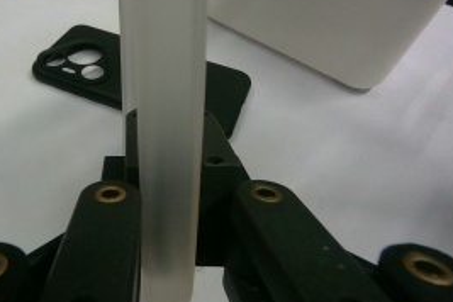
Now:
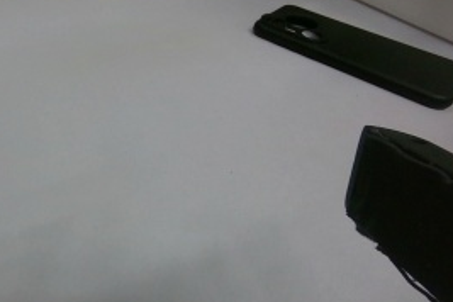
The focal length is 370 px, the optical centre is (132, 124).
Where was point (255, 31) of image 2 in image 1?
[34, 75]
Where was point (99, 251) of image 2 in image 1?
out of view
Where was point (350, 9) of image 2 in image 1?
hidden
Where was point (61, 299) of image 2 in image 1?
out of view
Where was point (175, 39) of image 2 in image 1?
out of view
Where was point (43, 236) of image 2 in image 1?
out of view
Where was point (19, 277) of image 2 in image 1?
out of view
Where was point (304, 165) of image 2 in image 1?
hidden
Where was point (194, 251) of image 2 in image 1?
out of view
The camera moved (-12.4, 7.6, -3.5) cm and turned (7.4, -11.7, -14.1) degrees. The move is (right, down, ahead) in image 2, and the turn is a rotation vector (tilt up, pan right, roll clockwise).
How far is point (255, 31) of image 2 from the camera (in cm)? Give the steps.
Match in image 1: (34, 75)
Lens distortion: small
Without the rotation = (34, 75) rotated by (-7.4, 11.7, 14.1) degrees = (120, 111)
Disparity in x = 120 - 255 = -135 px
Pixels from centre = 120 - 132 = -12 px
Depth = (focal length * move right - pixels from centre * move ahead) / disparity = (370 * (-12.4) - (-12) * (-3.5)) / (-135) = (-4588 - 42) / (-135) = -4630 / (-135) = 34.3 cm
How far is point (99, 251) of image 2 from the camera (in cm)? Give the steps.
Match in image 1: out of view, so can't triangulate
Depth: about 16.8 cm
